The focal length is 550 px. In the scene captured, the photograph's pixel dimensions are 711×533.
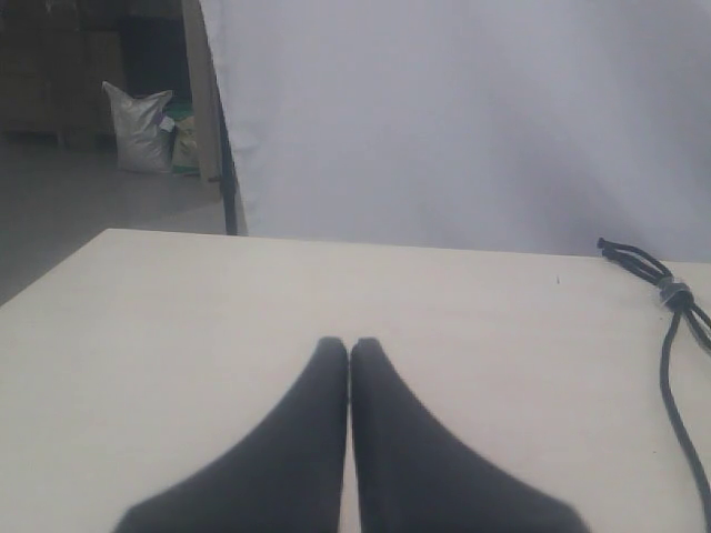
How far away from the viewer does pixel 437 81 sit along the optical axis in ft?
2.457

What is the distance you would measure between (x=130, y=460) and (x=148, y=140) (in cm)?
267.6

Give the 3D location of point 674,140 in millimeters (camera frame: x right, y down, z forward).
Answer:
(427, -135, 734)

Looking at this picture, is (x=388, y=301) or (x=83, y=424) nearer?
(x=83, y=424)

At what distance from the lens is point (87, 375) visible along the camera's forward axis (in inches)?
17.31

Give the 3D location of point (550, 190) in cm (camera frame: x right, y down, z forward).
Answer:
(28.1, -7.4, 78.5)

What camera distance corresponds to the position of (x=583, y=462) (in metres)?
0.370

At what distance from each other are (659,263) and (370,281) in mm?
357

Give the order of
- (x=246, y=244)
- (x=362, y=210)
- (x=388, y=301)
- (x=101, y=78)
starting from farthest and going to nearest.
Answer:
(x=101, y=78)
(x=362, y=210)
(x=246, y=244)
(x=388, y=301)

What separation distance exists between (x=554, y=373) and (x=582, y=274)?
225 millimetres

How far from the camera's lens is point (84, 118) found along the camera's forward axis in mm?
3028

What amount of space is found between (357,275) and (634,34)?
46.7 cm

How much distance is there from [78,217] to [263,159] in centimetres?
190.8

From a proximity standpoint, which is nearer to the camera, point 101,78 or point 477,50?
point 477,50

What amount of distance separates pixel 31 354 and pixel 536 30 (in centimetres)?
67.0

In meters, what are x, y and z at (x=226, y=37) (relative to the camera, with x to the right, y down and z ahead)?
(-0.178, -0.286, 0.768)

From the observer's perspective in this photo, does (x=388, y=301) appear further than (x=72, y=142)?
No

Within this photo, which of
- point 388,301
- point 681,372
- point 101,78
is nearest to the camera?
point 681,372

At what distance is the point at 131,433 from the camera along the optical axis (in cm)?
38.5

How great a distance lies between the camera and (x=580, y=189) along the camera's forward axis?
2.552 ft

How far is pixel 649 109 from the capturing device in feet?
2.378

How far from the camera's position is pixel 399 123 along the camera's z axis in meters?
0.778

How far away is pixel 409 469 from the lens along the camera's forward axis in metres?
0.066
